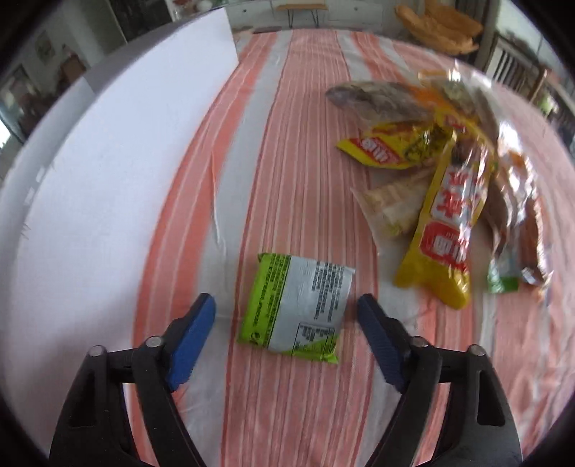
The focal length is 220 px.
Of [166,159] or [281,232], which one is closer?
[281,232]

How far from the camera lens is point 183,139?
5.31 inches

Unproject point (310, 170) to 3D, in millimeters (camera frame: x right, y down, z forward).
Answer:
(13, -36, 114)

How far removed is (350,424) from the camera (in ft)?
0.222

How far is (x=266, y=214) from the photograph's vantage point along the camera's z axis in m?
0.104

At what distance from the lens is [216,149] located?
123mm

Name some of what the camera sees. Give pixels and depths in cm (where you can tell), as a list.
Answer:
- smaller yellow packet (395, 147)
- striped orange-and-white tablecloth (295, 151): 11.9 cm

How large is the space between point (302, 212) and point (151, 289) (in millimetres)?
84

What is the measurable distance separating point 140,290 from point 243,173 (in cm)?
8.2

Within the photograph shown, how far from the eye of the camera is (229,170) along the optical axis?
116 mm

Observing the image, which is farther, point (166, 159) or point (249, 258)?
point (166, 159)

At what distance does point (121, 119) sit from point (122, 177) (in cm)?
3.5

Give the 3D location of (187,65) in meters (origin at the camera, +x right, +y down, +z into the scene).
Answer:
(-0.084, -0.147, 0.131)

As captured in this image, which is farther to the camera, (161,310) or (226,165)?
(226,165)

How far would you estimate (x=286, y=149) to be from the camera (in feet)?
0.391

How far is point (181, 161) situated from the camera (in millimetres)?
123

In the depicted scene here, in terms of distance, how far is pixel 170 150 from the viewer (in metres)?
0.128

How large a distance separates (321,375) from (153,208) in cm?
12.2
